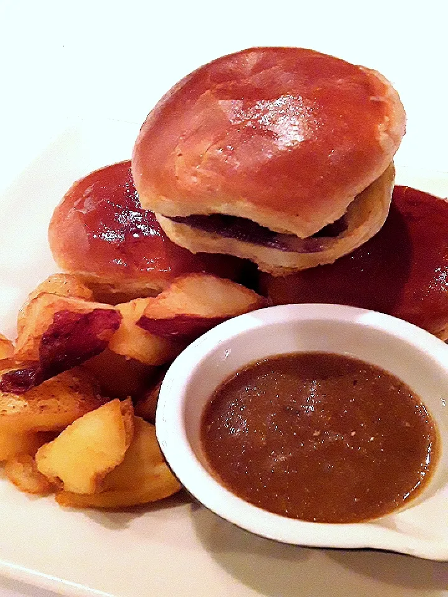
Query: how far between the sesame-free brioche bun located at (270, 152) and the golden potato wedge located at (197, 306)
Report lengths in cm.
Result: They're about 4.8 centimetres apart.
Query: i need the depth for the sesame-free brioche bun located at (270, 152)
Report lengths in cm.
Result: Its depth is about 26.6 centimetres.
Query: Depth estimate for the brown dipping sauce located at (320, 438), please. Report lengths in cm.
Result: Estimated at 24.7 centimetres.
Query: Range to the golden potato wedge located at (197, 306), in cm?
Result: I'd say 27.6 centimetres.
